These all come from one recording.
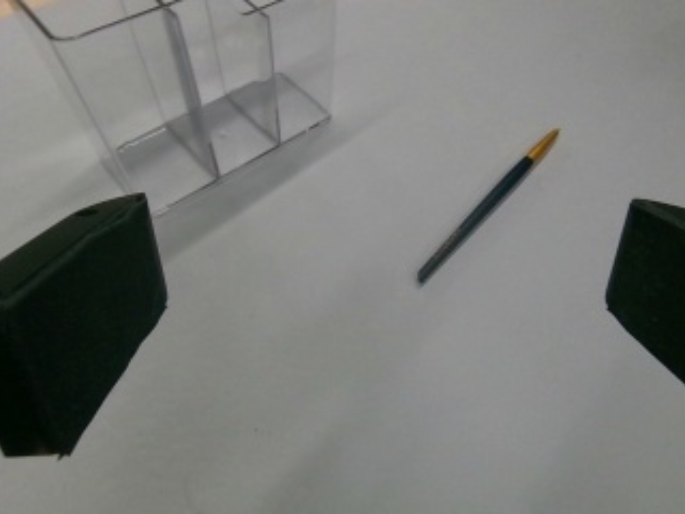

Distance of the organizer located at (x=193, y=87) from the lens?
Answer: Approx. 20.3 cm
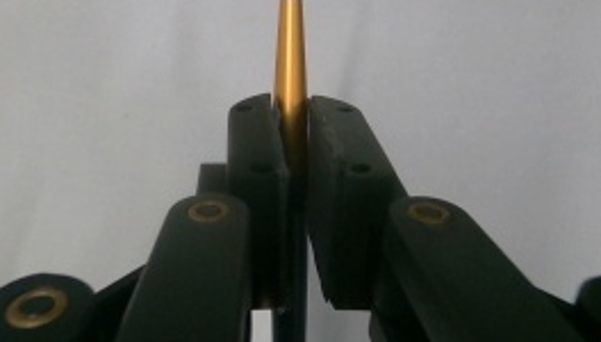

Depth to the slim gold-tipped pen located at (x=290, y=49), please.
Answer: Approx. 12.9 cm
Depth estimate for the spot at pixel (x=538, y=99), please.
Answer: Approx. 17.4 cm
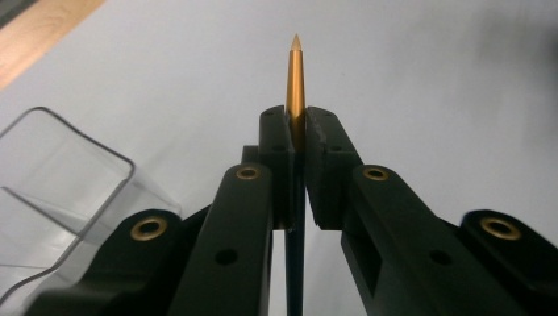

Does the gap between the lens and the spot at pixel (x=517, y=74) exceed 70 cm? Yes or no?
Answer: No
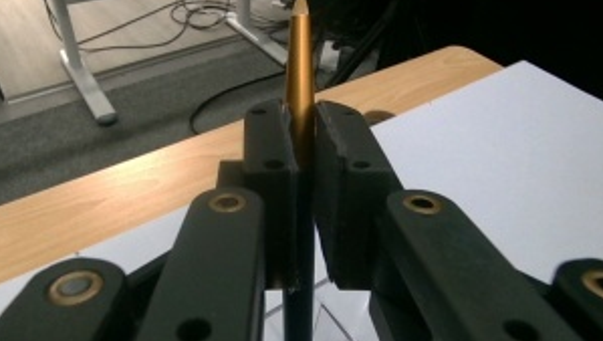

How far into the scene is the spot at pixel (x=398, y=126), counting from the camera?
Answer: Approx. 47.8 cm
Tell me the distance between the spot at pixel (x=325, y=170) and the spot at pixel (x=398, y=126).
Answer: Approx. 39.4 cm
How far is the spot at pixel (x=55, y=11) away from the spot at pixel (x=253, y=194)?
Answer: Approx. 168.3 cm
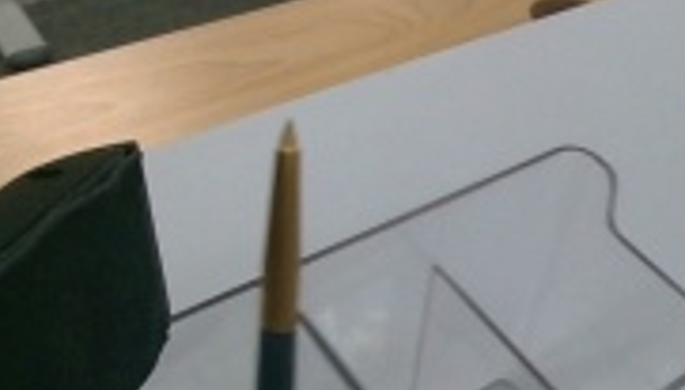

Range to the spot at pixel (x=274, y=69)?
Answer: Approx. 42.8 cm
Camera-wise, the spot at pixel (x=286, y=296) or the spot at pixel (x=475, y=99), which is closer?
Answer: The spot at pixel (x=286, y=296)
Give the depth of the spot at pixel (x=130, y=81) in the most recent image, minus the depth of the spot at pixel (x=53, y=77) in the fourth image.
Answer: -119.6 cm
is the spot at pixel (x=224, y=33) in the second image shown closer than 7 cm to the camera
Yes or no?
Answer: No
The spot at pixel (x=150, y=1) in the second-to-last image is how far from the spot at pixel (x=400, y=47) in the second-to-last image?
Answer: Approx. 132.6 cm
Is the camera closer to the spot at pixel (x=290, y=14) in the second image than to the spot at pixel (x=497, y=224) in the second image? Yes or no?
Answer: Yes
